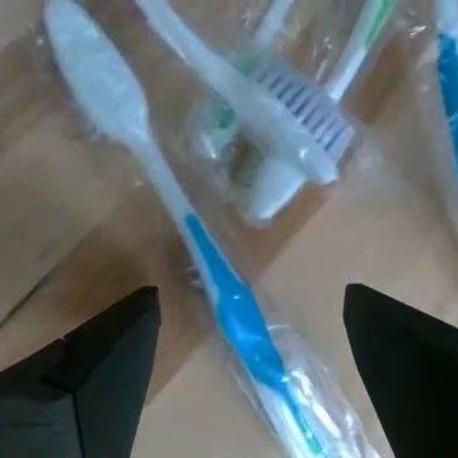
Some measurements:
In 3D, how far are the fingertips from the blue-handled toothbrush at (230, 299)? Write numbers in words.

One centimetre.

